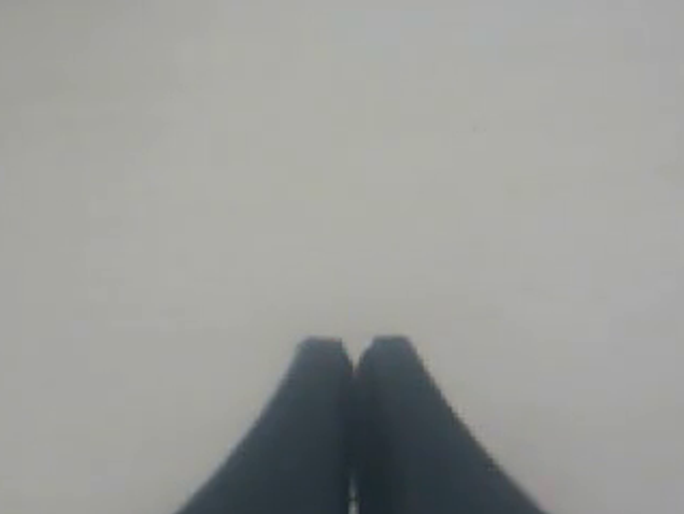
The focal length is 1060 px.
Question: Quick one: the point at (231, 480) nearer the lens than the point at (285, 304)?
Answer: Yes.

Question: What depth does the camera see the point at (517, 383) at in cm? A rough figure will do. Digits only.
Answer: 36

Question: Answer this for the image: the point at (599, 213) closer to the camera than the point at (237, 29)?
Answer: Yes.

